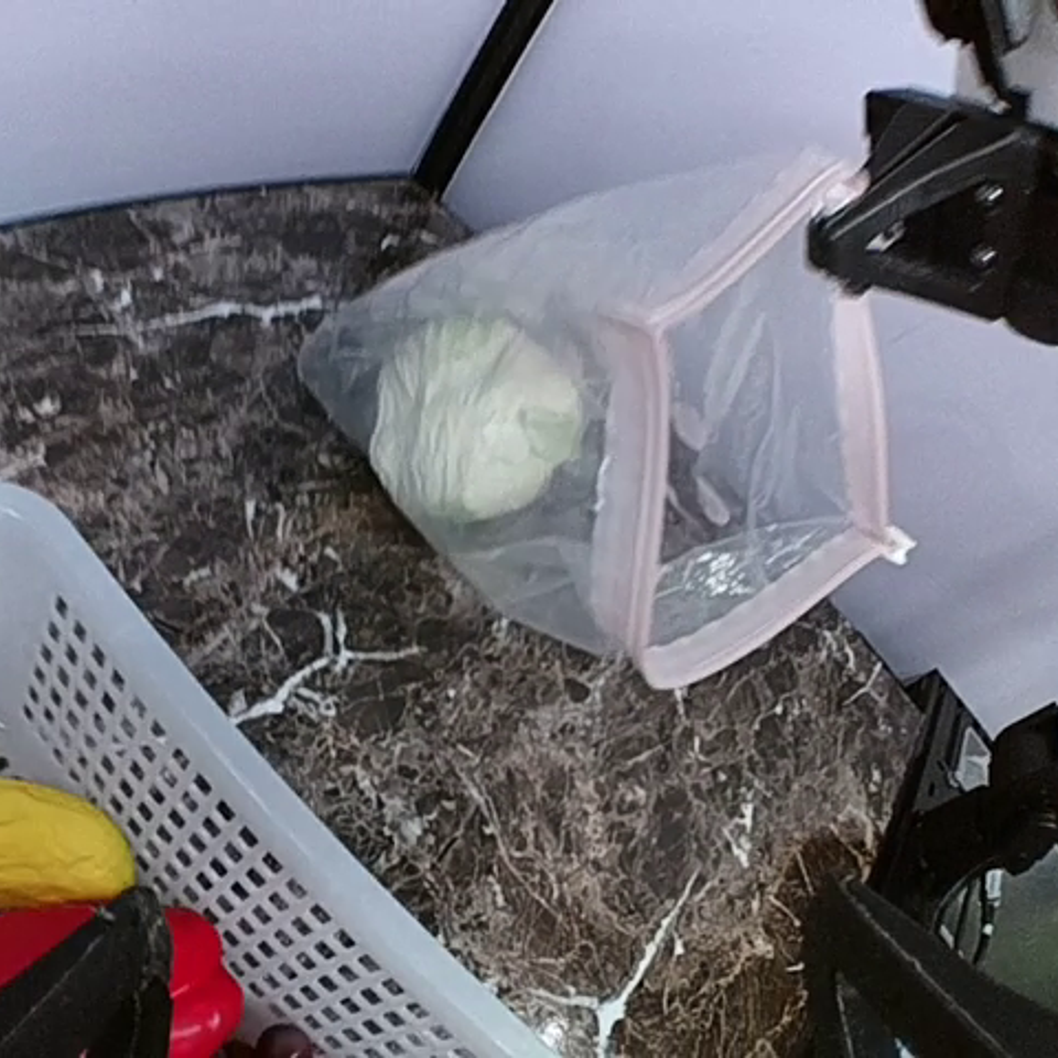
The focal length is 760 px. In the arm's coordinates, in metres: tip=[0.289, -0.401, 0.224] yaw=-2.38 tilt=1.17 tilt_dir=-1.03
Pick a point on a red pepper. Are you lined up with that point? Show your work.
Red pepper: pixel (9, 942)
Going straight down, the gripper lands at: (248, 995)
Offset right in the picture ~ -0.077 m
Offset up in the picture ~ 0.000 m
Picture right, in the arm's axes = (cos(yaw), sin(yaw)) = (cos(-2.38), sin(-2.38)) = (-0.724, -0.690)
Picture up, in the arm's axes = (-sin(yaw), cos(yaw)) = (0.690, -0.724)
Move = offset right * picture right + offset up * picture up = -0.077 * (-0.724, -0.690) + 0.000 * (0.690, -0.724) = (0.056, 0.053) m
Goal = tip + move = (0.289, -0.401) + (0.056, 0.053) = (0.345, -0.348) m
Distance to move = sqrt(0.056**2 + 0.053**2) = 0.077 m
Lined up (within 0.02 m)? 0.077 >= 0.02, so no
